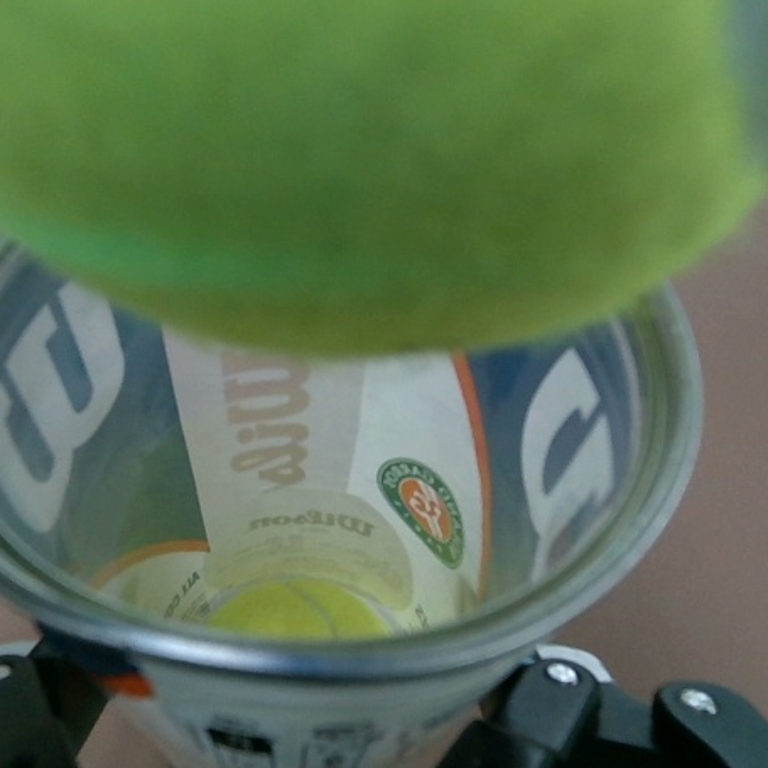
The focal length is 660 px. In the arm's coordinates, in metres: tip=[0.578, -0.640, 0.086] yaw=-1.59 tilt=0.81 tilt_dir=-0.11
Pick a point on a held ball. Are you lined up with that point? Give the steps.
Held ball: pixel (335, 127)
Going straight down, the gripper lands at: (290, 705)
Gap right in the image: about 0.001 m
Gap up in the image: about 0.018 m
Image right, in the arm's axes = (cos(yaw), sin(yaw)) = (cos(-1.59), sin(-1.59)) = (-0.019, -1.000)
Image up, in the arm's axes = (-sin(yaw), cos(yaw)) = (1.000, -0.019)
Move = gap right * image right + gap up * image up = 0.001 * (-0.019, -1.000) + 0.018 * (1.000, -0.019) = (0.018, -0.001) m
Target = tip + move = (0.578, -0.640) + (0.018, -0.001) = (0.596, -0.641) m
Distance to move = sqrt(0.018^2 + (-0.001)^2) = 0.018 m
Lined up (within 0.02 m)? 0.018 < 0.02, so yes
